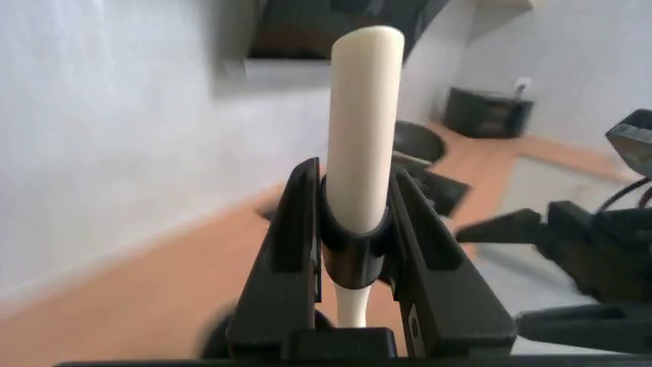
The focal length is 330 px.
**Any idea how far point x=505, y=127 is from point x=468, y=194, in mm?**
834 mm

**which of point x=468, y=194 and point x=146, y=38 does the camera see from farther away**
Point x=468, y=194

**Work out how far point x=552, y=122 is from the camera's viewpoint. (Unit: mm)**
1439 mm

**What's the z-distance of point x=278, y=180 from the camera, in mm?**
978 mm

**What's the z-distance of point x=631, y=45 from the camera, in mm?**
1177 mm

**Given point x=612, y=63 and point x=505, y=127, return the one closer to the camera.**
Point x=612, y=63

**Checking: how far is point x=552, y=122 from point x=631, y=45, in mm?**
366 mm

